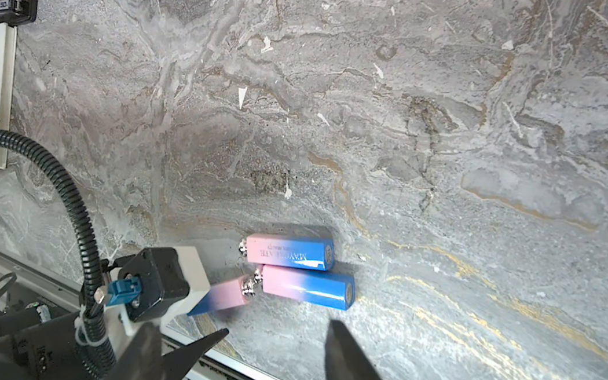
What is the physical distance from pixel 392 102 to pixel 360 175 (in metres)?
0.056

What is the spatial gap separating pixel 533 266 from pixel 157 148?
0.336 meters

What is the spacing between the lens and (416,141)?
290mm

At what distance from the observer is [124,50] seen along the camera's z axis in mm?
422

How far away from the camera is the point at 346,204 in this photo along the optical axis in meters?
0.317

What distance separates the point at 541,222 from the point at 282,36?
22.3 centimetres

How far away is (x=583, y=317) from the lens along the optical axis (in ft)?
0.856

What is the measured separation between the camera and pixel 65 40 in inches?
18.72

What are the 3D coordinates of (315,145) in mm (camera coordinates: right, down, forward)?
(7, -36, 324)

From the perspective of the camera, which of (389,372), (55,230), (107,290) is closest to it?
(107,290)

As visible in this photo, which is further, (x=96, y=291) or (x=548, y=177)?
(x=548, y=177)

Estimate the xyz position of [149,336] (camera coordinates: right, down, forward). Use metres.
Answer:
(-0.035, 0.030, 0.089)

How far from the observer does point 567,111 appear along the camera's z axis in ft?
0.827

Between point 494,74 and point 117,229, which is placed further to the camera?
point 117,229

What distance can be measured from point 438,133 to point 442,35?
2.52 inches

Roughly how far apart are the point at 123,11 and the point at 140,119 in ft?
0.426

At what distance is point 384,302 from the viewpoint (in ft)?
1.018

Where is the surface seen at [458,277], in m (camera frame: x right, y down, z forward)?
(0.098, 0.051, 0.287)

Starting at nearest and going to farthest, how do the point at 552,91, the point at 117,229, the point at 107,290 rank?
the point at 107,290 < the point at 552,91 < the point at 117,229

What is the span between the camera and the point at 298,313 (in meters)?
0.342

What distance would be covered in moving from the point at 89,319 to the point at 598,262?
286 millimetres

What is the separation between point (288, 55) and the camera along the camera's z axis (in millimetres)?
328

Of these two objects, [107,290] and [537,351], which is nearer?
[107,290]
